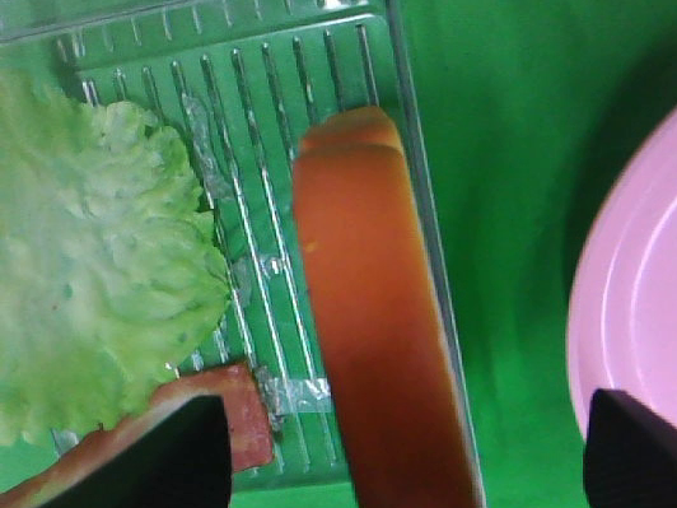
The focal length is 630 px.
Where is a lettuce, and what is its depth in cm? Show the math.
Pixel: (115, 288)
Edges: (113, 105), (113, 423)
Span in the image = 423 - 105 = 318 px
Real span ≈ 11.1 cm
Distance from the camera = focal length · real span / span in the image = 630 · 11.1 / 318 = 22.0 cm
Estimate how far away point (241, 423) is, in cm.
24.4
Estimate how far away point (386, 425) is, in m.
0.100
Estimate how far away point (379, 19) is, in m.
0.209
